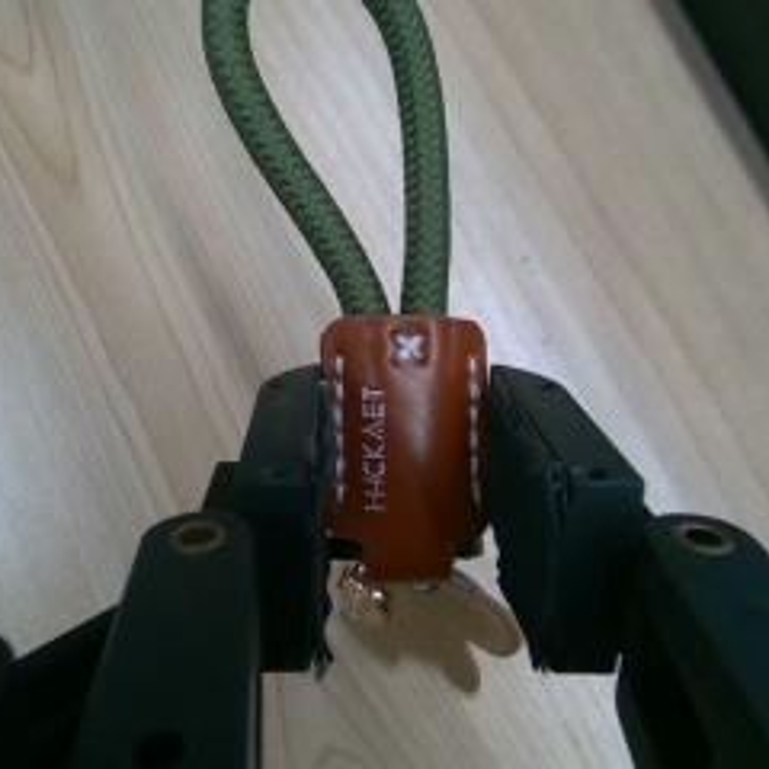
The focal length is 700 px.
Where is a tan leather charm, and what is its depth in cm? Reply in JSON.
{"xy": [402, 360], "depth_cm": 9.6}
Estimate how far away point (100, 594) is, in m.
0.182
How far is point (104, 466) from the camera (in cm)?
18.8
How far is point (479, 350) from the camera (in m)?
0.101
